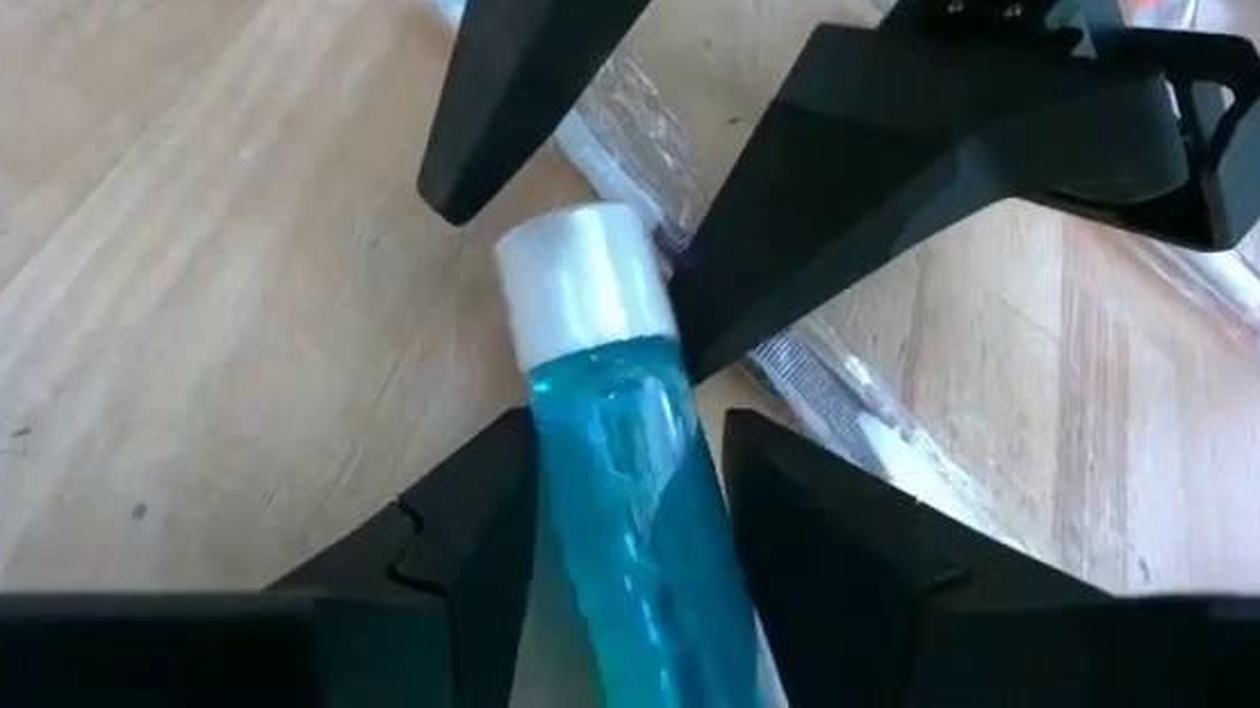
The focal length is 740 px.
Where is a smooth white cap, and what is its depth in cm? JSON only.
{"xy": [584, 290], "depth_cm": 9.7}
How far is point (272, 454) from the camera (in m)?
0.098
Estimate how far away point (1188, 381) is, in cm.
18.5
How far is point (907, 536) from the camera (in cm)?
6.7
